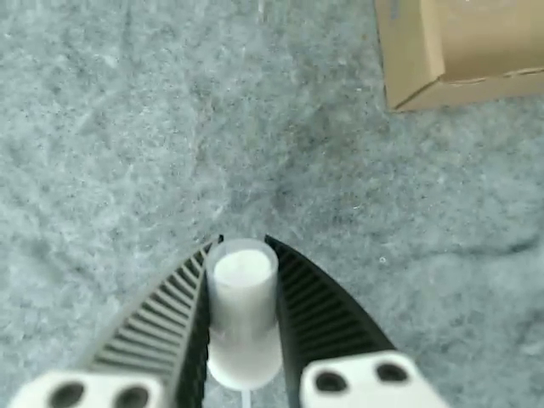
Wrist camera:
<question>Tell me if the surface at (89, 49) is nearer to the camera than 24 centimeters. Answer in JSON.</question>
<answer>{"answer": true}</answer>
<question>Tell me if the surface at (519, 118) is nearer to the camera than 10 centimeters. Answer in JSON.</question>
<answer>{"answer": false}</answer>
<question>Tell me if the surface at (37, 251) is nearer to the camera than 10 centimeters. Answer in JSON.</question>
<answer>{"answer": false}</answer>
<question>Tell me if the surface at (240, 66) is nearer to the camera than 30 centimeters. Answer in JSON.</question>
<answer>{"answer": true}</answer>
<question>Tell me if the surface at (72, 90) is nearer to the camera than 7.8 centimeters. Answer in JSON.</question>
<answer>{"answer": false}</answer>
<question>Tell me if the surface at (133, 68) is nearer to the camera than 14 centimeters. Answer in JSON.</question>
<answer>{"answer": false}</answer>
